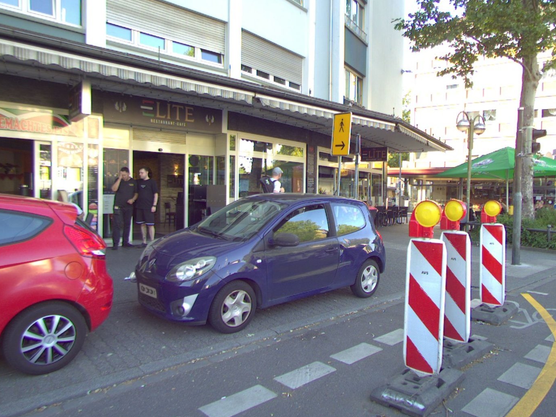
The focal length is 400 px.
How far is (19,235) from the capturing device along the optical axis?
11.2ft

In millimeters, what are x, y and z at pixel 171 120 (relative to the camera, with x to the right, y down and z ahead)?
(-2597, -2080, 10008)

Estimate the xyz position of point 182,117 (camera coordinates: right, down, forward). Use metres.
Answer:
(-2.38, -2.19, 10.16)

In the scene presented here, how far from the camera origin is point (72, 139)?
877cm

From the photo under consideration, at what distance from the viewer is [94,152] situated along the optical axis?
356 inches

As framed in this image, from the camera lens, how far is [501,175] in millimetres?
17746

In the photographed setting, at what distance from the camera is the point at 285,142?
12.8 m

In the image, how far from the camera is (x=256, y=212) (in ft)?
16.9

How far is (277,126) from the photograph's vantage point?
1243 centimetres

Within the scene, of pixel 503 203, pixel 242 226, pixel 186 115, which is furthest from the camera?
pixel 503 203

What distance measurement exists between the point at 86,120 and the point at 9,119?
1.35 metres

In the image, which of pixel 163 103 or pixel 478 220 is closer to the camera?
pixel 163 103

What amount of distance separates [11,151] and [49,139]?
5.95m

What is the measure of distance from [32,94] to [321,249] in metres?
6.78

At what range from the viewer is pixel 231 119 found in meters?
11.0

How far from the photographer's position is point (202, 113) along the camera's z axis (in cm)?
1051

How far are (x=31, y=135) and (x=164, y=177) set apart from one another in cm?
829

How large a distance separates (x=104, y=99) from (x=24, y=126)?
1.63 metres

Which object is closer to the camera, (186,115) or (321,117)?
(186,115)

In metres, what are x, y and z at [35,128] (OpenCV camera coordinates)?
(-4.85, -1.55, 8.34)

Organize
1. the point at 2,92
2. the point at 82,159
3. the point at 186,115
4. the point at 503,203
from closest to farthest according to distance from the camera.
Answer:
the point at 2,92
the point at 82,159
the point at 186,115
the point at 503,203

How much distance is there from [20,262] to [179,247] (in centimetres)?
158

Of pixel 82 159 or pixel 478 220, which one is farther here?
pixel 478 220
